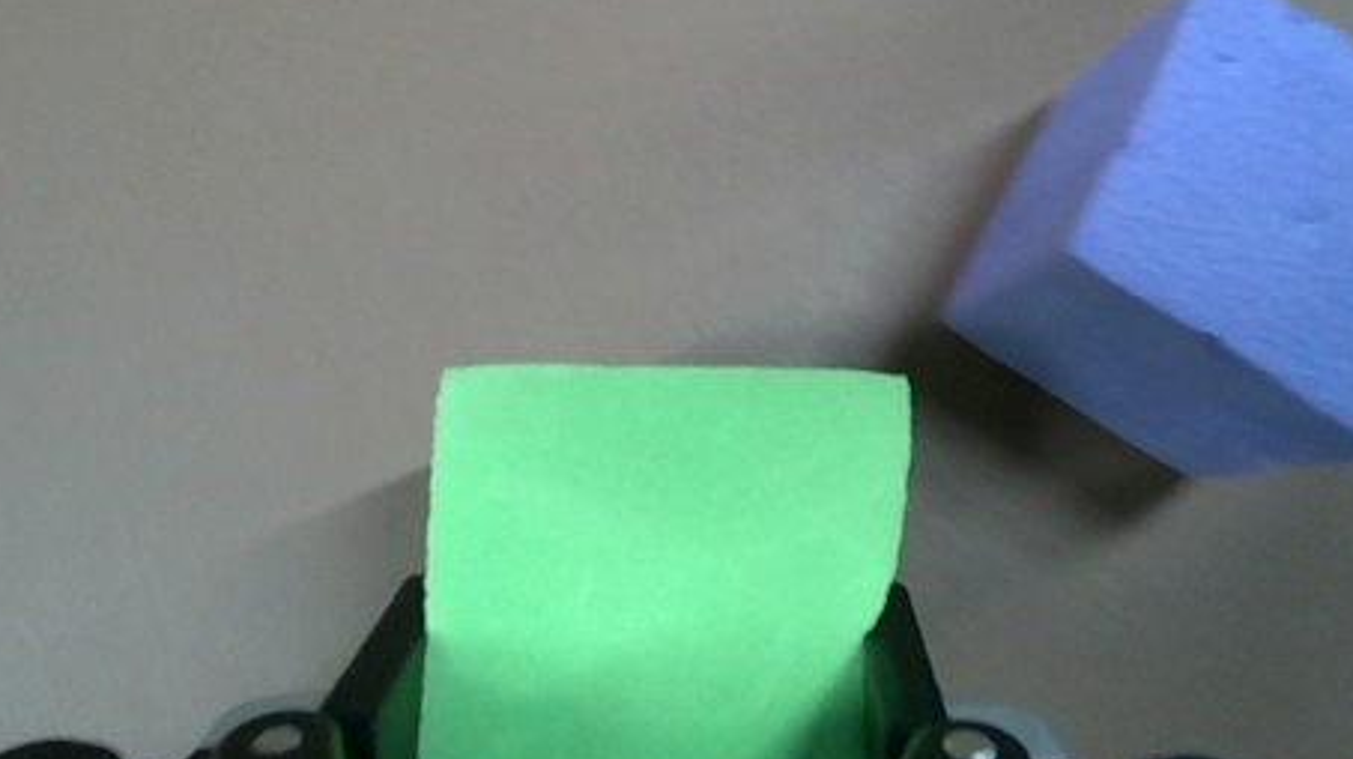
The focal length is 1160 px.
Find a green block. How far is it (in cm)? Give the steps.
Location: (661, 551)
Edges: (427, 618), (859, 651)
Apparent span = √((859 − 427)² + (651 − 618)²) = 433 px
Real span ≈ 5.2 cm
Depth = focal length × real span ÷ apparent span = 1160 × 5.2 ÷ 433 = 13.9 cm
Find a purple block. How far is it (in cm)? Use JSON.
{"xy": [1232, 246], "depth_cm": 17.2}
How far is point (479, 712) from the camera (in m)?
0.135
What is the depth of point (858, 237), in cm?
22.7
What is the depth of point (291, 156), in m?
0.217
